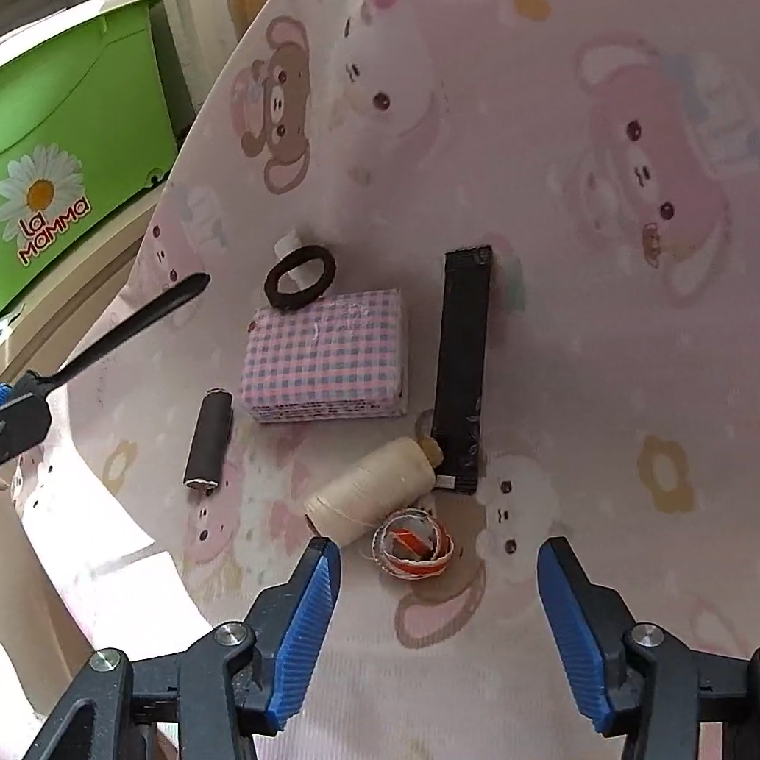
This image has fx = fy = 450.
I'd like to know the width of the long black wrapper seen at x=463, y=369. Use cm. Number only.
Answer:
1.8
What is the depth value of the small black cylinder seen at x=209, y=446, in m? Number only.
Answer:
0.187
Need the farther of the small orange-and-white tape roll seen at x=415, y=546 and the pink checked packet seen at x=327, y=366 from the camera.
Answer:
pink checked packet
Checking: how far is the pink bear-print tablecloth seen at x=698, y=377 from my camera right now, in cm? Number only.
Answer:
15.7
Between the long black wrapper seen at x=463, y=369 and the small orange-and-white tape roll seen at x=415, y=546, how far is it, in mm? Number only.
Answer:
70
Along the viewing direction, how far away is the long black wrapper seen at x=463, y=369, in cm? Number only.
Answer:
17.6
